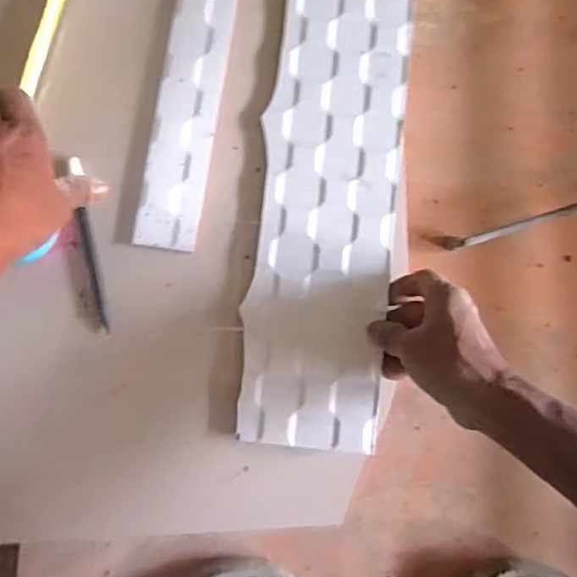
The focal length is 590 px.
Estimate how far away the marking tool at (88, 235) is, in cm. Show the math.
Edges: (73, 157), (104, 331)
Real size across the view ≈ 15.2 cm
Size in the image = sqrt((104 - 73)^2 + (331 - 157)^2) = 177 px
Distance = focal length * real size / size in the image = 590 * 15.2 / 177 = 50.7 cm
